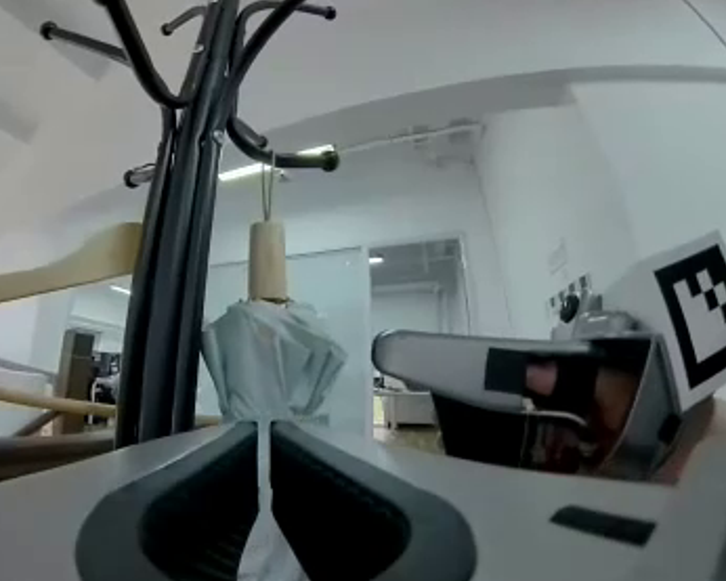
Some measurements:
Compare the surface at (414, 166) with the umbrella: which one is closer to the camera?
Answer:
the umbrella
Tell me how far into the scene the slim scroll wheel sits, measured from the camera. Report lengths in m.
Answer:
The camera can't see the slim scroll wheel from here.
